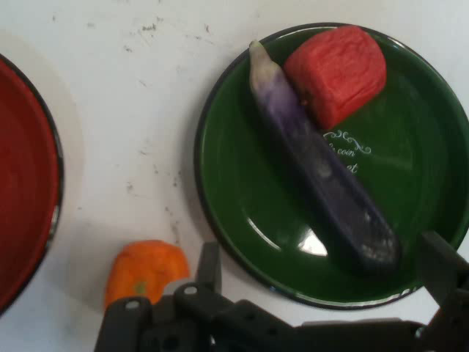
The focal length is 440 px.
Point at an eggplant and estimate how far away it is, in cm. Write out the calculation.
Location: (362, 229)
Endpoints: (250, 72), (388, 271)
Size in pixels = sqrt((388 - 250)^2 + (271 - 72)^2) = 242 px
Real size: about 18.4 cm
Depth = focal length * real size / size in pixels = 440 * 18.4 / 242 = 33.5 cm
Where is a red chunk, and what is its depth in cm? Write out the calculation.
Location: (335, 71)
Endpoints: (301, 97), (377, 44)
Size in pixels = sqrt((377 - 301)^2 + (97 - 44)^2) = 93 px
Real size: about 6.7 cm
Depth = focal length * real size / size in pixels = 440 * 6.7 / 93 = 31.7 cm
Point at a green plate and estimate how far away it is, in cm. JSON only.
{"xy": [404, 146], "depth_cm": 38.1}
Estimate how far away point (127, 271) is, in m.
0.297
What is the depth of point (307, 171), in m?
0.334
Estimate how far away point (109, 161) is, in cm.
35.2
